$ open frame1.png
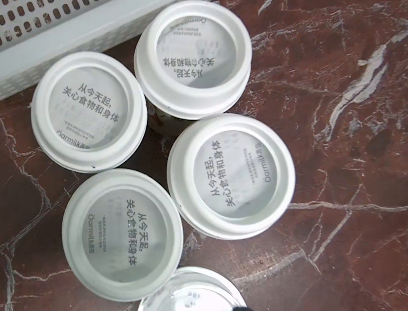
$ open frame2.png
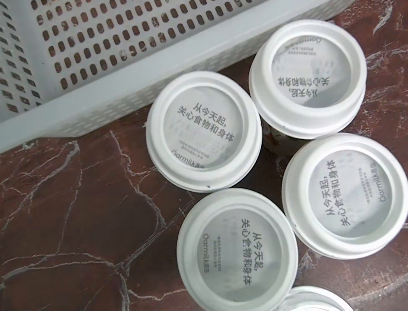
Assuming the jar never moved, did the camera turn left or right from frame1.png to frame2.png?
left
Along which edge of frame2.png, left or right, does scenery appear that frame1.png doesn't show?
left
